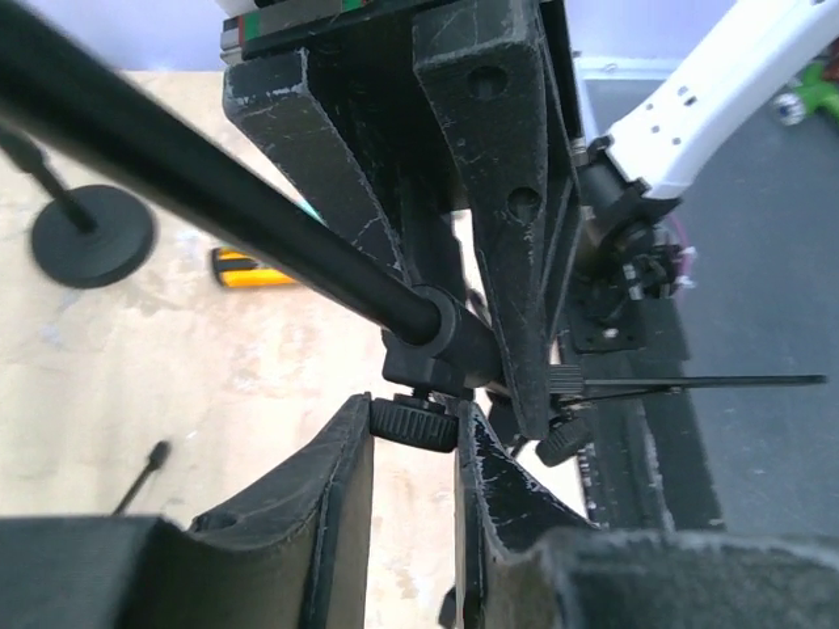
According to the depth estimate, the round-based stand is 50.9 cm from the camera.
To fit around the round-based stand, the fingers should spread 10.9 cm.
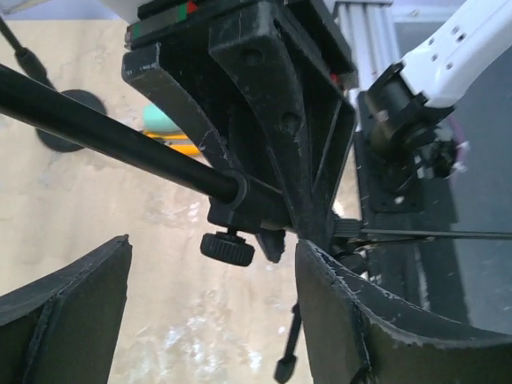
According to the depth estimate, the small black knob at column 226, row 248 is 14.8 cm from the camera.
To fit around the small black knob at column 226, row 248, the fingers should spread 1.2 cm.
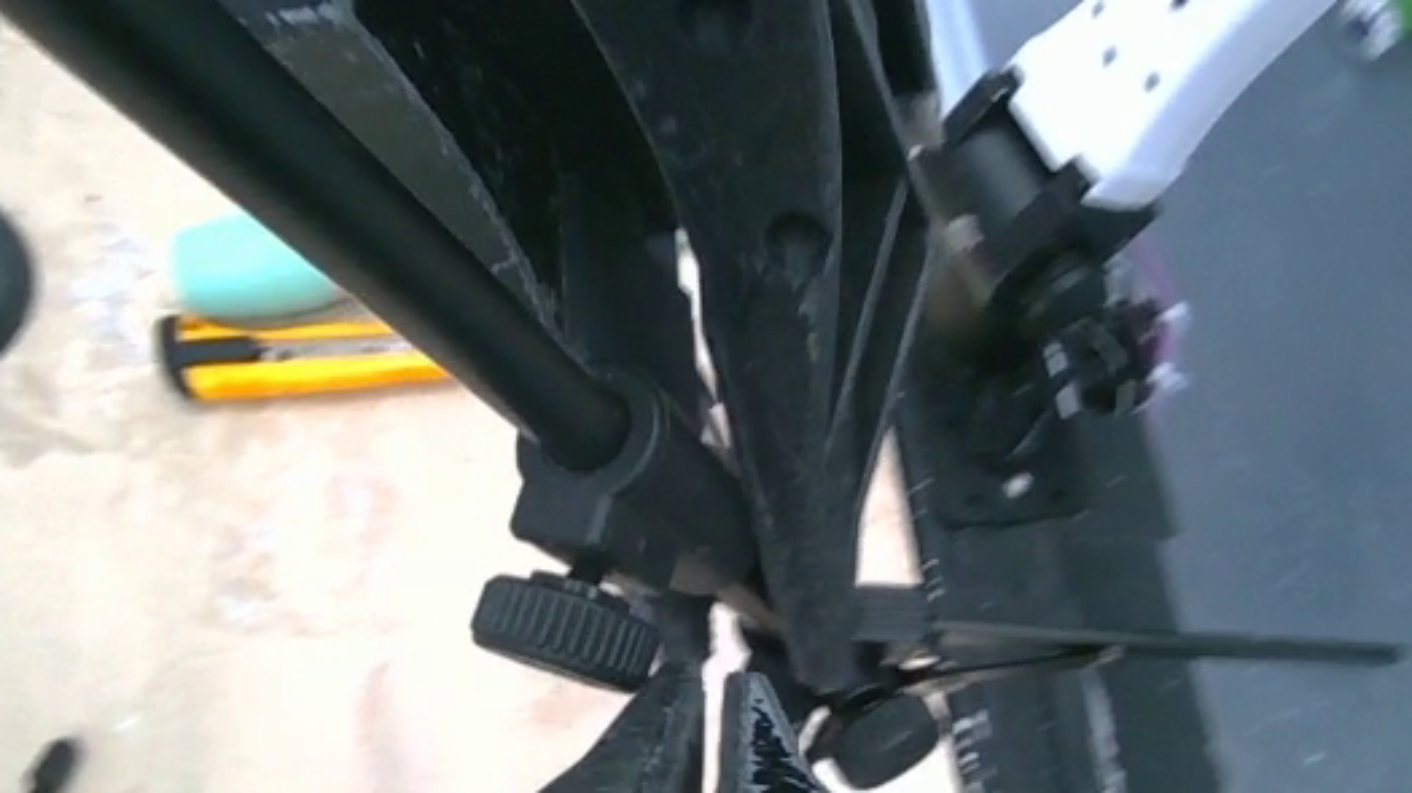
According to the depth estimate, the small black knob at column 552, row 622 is 13.3 cm from the camera.
